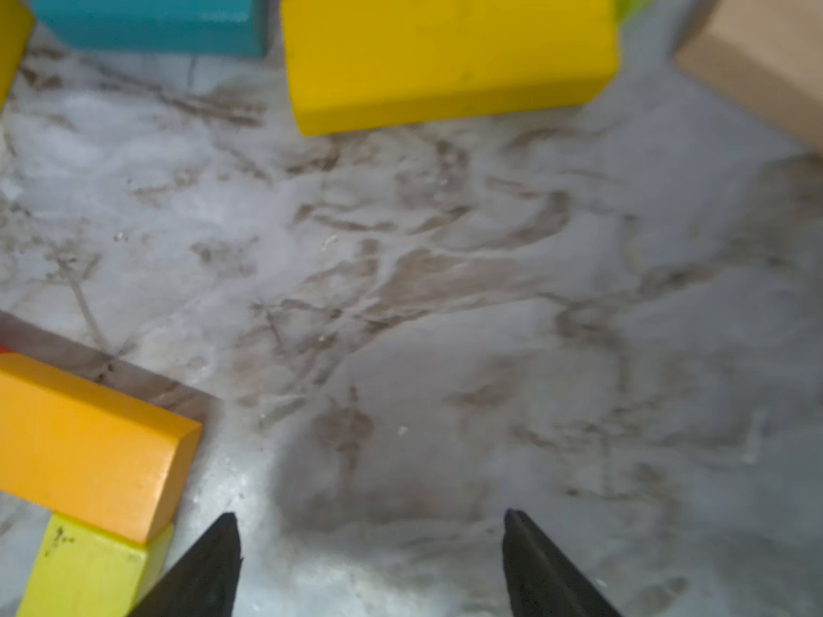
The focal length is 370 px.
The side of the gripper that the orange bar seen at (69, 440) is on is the left.
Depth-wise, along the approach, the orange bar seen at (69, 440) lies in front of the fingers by 1.2 cm.
